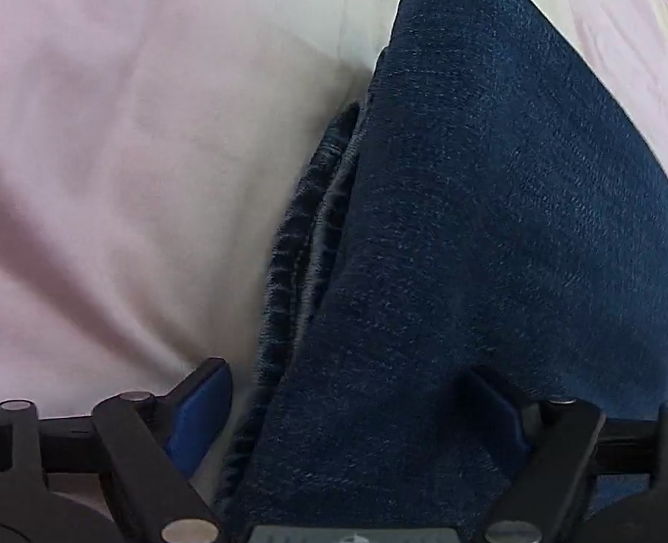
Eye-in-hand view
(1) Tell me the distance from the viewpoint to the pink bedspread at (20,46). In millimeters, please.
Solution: 104
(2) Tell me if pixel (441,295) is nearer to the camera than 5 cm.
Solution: no
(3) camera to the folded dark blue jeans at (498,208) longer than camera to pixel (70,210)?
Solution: yes
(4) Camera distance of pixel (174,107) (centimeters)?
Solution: 13.5
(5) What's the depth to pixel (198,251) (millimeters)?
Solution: 134
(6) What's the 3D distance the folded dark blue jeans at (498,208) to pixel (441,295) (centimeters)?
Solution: 3.2
